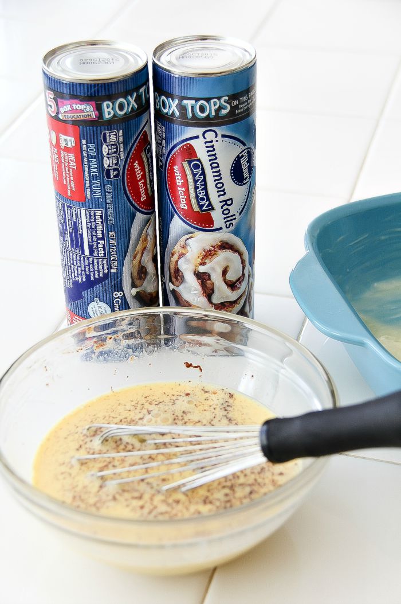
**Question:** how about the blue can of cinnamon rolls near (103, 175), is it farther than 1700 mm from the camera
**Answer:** nope

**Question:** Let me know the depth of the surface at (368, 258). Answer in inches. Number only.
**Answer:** 34.0

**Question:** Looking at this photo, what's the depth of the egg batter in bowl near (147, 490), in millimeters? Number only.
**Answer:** 658

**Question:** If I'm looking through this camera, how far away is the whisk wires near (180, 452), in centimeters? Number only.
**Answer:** 68.3

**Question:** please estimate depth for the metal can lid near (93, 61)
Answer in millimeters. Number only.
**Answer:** 728

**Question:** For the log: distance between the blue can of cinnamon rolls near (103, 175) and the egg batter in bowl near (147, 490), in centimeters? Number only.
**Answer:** 20.3

